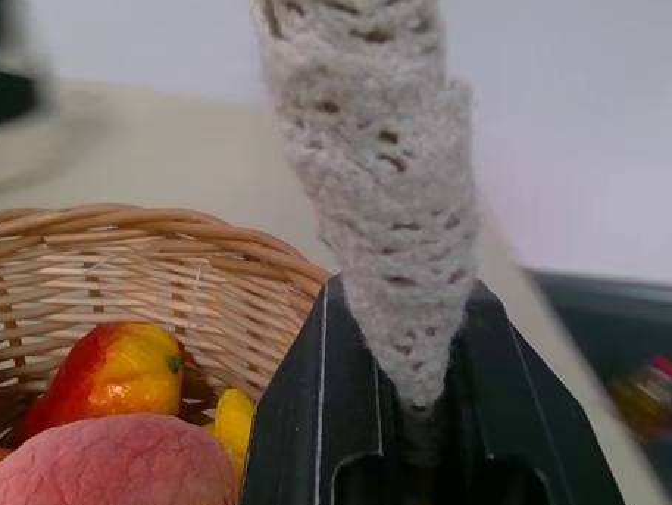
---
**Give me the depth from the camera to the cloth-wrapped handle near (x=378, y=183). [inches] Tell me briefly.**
It's 2.2 inches away.

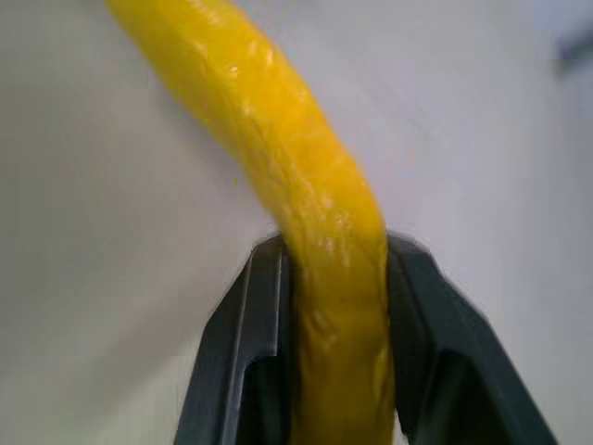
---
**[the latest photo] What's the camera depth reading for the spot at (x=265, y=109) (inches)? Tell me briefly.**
Somewhere near 3.1 inches.

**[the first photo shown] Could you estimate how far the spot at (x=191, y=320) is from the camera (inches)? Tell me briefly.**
It's roughly 8.7 inches from the lens.

